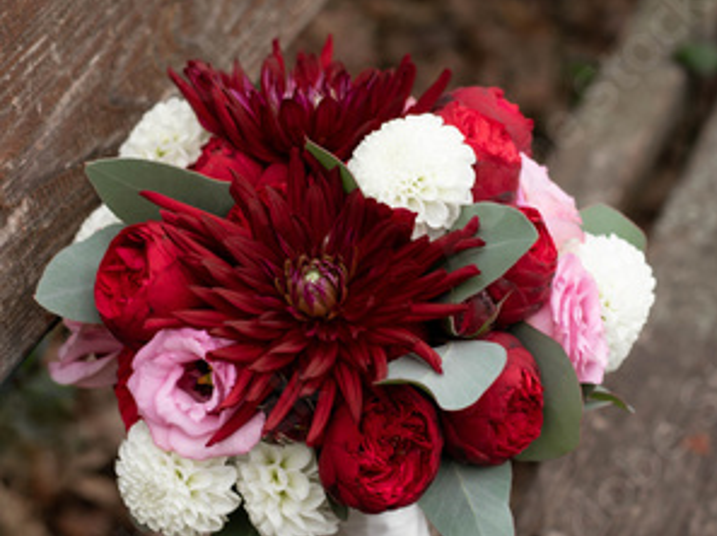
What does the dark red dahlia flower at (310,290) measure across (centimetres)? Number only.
10.9
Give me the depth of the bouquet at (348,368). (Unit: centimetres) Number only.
75.0
